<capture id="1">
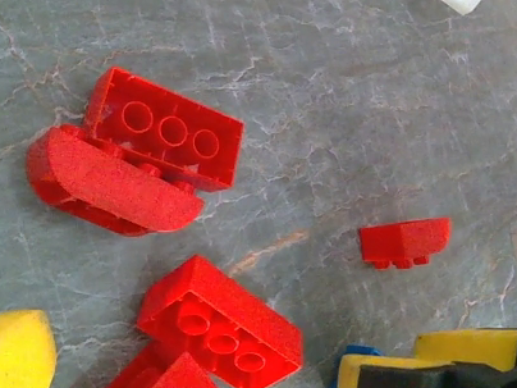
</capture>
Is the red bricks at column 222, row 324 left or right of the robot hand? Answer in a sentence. Compared with the jaws, the red bricks at column 222, row 324 are off to the left.
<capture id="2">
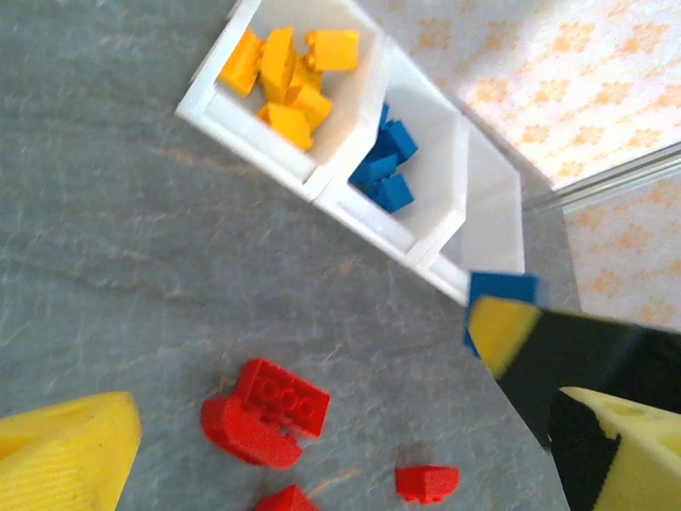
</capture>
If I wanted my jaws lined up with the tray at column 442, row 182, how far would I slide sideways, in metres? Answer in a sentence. The left/right displacement of the tray at column 442, row 182 relative to the tool tip is 0.098 m right.
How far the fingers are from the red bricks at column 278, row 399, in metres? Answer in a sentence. Measured at the fingertips, my distance to the red bricks at column 278, row 399 is 0.197 m.
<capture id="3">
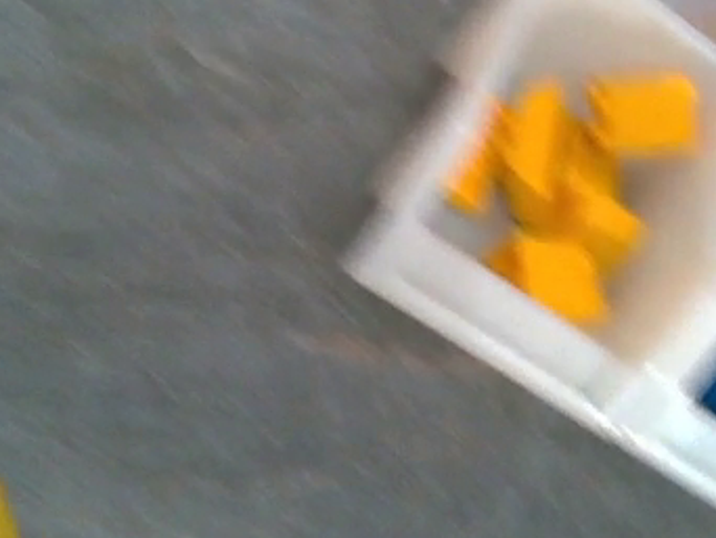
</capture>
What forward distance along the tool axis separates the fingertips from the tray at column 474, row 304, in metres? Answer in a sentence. To be level with the tray at column 474, row 304, the gripper must still advance 0.184 m.
